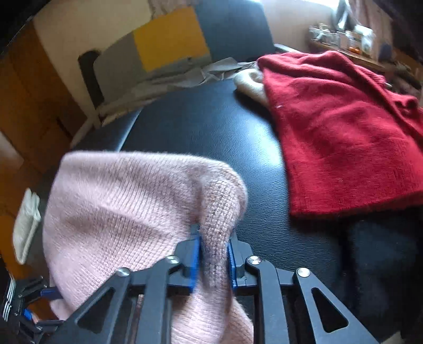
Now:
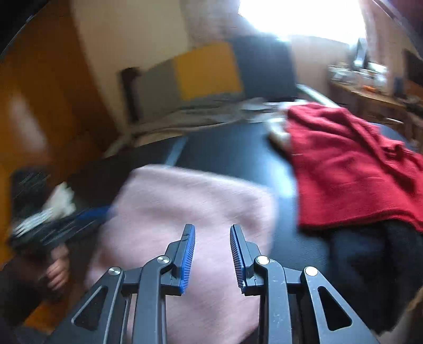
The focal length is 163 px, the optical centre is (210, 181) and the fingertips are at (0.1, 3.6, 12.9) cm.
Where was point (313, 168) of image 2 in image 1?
[304, 124]
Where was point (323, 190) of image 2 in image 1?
[323, 155]
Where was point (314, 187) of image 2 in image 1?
[309, 151]
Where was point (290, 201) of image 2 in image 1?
[274, 173]
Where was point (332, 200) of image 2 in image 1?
[341, 170]
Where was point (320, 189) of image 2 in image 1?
[319, 154]
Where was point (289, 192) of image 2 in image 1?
[272, 160]
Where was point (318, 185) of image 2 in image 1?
[314, 148]
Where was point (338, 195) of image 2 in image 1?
[345, 162]
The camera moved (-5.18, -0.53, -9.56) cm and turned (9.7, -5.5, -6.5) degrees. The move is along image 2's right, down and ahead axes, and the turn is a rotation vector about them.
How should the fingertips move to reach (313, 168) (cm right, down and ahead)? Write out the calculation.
In image 1: (304, 124)
Lens distortion: too large to triangulate
Depth by eye ≈ 28.3 cm
Right of the camera ≈ 20.9 cm
Down from the camera ≈ -2.6 cm
Offset = (right, down, depth) - fingertips = (20.9, -2.6, 28.3) - (0.1, 3.6, 12.9) = (20.8, -6.2, 15.4) cm
Between the fingers? no
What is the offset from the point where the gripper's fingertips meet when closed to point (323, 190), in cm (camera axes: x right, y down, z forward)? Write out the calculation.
In image 1: (323, 155)
Lens distortion: too large to triangulate
Depth by eye ≈ 24.7 cm
Right of the camera ≈ 20.7 cm
Down from the camera ≈ 1.6 cm
Offset = (right, down, depth) - fingertips = (20.7, 1.6, 24.7) - (0.1, 3.6, 12.9) = (20.6, -2.0, 11.8) cm
Between the fingers? no
